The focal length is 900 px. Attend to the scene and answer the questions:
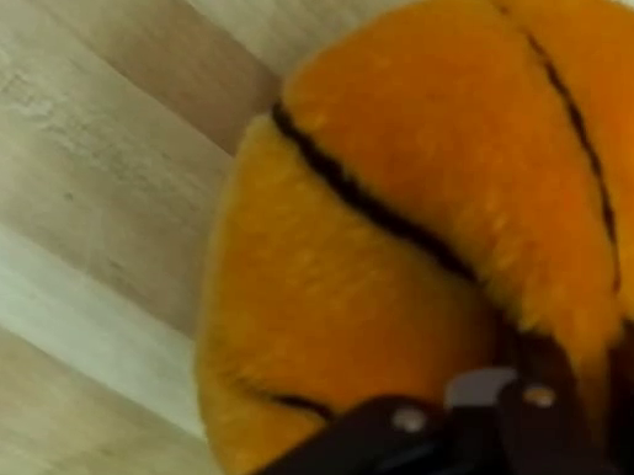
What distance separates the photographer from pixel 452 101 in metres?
0.162

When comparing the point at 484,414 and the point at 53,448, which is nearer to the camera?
the point at 484,414

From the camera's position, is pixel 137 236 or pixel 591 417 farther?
pixel 137 236

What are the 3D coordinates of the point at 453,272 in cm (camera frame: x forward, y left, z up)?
(15.6, -2.4, -0.6)

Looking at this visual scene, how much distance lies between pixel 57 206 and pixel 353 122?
0.393 feet

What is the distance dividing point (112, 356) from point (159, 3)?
0.341 feet

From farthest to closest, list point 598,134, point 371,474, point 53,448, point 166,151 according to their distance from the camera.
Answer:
1. point 53,448
2. point 166,151
3. point 598,134
4. point 371,474

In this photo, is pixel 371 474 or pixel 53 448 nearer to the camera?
pixel 371 474

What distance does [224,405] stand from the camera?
0.554ft

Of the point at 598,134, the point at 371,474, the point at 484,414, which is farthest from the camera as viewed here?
the point at 598,134

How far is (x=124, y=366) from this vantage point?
0.278m

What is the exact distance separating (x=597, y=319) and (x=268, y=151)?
0.069 metres

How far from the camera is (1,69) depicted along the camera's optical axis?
0.242 m

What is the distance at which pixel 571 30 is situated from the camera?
6.73 inches

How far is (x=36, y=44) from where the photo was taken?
9.52 inches

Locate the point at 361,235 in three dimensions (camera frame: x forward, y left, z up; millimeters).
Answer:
(161, -8, 0)

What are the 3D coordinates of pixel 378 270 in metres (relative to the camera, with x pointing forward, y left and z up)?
(0.159, -0.011, -0.006)

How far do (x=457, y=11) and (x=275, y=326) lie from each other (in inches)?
2.78

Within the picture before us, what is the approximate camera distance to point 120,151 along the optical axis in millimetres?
255

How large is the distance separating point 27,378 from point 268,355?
135 mm

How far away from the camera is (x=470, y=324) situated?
0.506 ft

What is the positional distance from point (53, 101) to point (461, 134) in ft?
0.429

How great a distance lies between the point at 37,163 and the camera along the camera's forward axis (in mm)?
252
